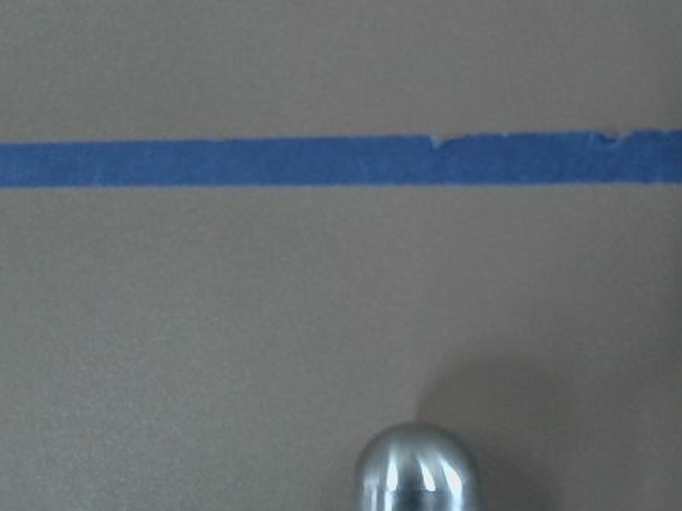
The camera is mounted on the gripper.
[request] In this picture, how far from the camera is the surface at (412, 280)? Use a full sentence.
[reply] The photo places the surface at (412, 280) at a depth of 14.5 cm.
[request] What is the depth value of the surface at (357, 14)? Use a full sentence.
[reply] The estimated depth of the surface at (357, 14) from the camera is 14.1 cm.
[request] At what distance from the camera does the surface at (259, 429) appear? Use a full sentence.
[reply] Seen from the camera, the surface at (259, 429) lies at a depth of 15.8 cm.
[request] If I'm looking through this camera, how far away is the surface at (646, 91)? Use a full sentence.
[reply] The surface at (646, 91) lies at roughly 12.9 cm from the camera.
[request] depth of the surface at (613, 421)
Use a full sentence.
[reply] Relative to the camera, the surface at (613, 421) sits at a depth of 13.7 cm.
